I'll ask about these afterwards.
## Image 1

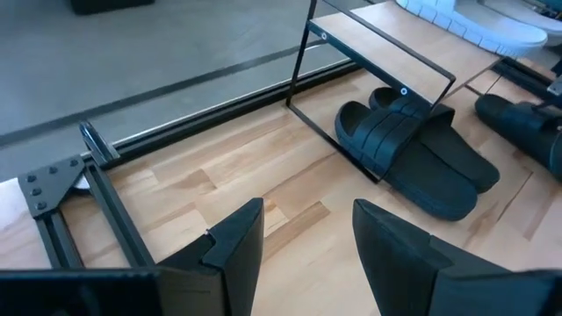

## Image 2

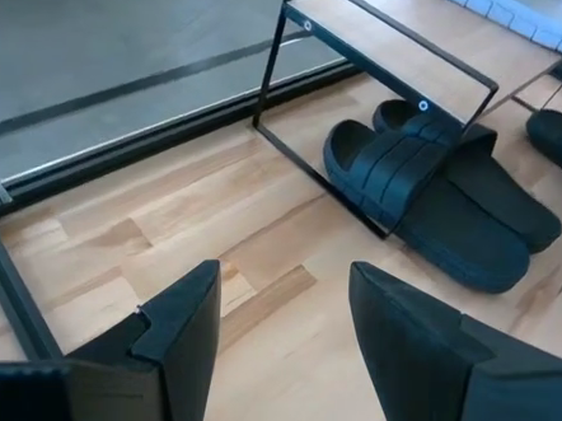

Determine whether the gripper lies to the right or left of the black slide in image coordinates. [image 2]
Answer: left
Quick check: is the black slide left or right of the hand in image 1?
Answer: right
